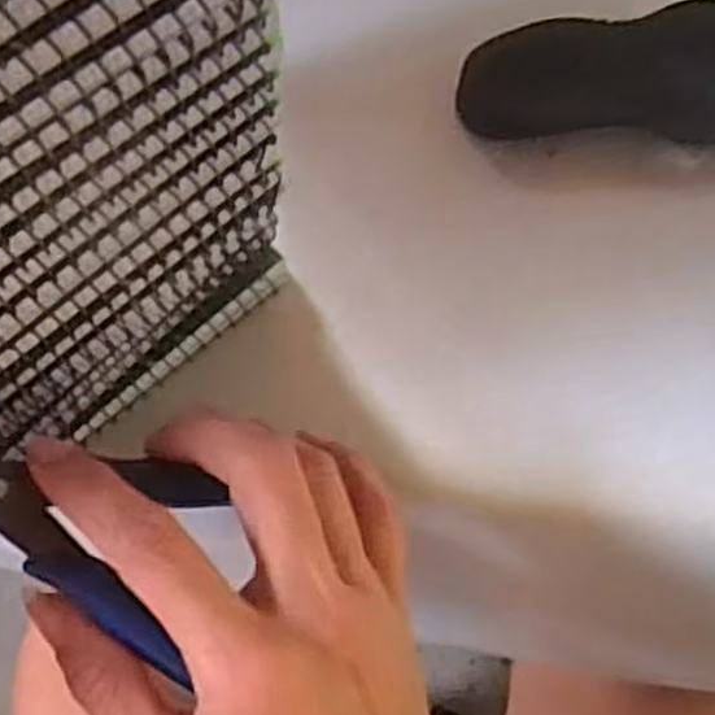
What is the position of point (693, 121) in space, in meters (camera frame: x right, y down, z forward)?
(0.117, -0.082, 0.363)

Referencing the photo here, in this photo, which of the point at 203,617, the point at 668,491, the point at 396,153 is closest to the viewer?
the point at 203,617

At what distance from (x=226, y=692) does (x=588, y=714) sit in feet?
0.960

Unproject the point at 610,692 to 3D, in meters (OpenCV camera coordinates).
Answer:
(0.117, 0.155, 0.467)

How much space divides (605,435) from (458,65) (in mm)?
141

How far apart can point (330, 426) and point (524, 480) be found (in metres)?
0.064

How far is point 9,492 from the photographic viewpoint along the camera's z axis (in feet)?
0.803

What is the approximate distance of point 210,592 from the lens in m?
0.229

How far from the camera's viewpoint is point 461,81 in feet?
1.195

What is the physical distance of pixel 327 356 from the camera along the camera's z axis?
1.094 ft

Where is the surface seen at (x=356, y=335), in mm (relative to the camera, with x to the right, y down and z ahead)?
(-1, -7, 337)

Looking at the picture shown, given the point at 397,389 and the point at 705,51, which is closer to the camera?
the point at 397,389

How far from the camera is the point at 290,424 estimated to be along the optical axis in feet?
1.065

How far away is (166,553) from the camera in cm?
22.9

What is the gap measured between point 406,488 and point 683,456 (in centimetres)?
9.0

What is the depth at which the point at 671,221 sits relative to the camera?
1.185 ft

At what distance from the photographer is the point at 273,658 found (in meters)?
0.227

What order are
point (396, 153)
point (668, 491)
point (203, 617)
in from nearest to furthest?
1. point (203, 617)
2. point (668, 491)
3. point (396, 153)

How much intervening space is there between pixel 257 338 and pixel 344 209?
0.186 feet

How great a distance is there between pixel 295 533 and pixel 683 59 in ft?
0.762

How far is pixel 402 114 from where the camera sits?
14.34 inches

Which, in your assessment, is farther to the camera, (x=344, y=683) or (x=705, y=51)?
(x=705, y=51)

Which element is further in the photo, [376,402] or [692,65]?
[692,65]
